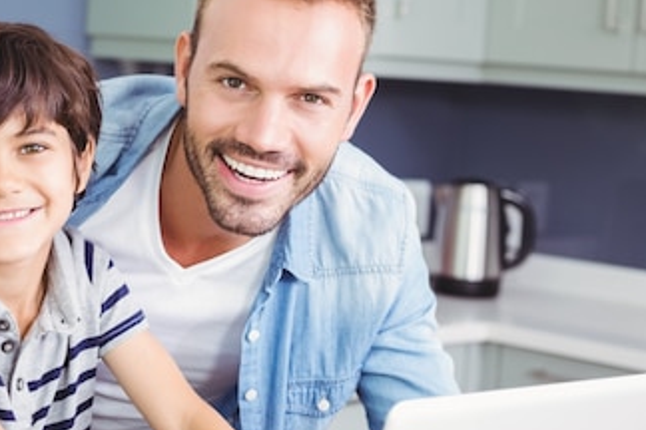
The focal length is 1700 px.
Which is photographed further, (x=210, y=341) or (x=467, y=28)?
(x=467, y=28)

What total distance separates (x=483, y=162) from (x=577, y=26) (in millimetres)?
667

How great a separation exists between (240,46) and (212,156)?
14cm

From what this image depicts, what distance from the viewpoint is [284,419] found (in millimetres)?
2149

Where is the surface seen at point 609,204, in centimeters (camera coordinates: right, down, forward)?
(67, -3, 403)

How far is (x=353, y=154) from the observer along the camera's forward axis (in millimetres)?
2224

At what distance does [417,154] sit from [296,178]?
2353 millimetres

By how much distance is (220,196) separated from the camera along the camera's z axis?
1.95 m

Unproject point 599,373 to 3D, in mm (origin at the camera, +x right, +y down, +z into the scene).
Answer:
(534, 307, 3307)

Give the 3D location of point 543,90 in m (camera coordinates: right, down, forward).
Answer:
(0.53, -0.30, 4.15)

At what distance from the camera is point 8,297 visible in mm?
1734

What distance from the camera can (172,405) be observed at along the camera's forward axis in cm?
177

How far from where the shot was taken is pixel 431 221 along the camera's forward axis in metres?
4.22

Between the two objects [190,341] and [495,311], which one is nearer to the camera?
[190,341]

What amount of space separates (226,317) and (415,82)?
2164 mm

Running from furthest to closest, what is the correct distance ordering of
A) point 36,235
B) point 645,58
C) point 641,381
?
point 645,58, point 36,235, point 641,381

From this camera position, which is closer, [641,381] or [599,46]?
[641,381]

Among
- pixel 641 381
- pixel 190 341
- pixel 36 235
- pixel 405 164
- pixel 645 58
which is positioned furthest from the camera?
pixel 405 164

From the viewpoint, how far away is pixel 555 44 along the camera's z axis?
3.77 meters

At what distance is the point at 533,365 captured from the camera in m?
3.42

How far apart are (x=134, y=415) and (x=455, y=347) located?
141 cm

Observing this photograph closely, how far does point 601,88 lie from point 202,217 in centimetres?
177

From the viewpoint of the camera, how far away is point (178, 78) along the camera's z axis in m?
2.03
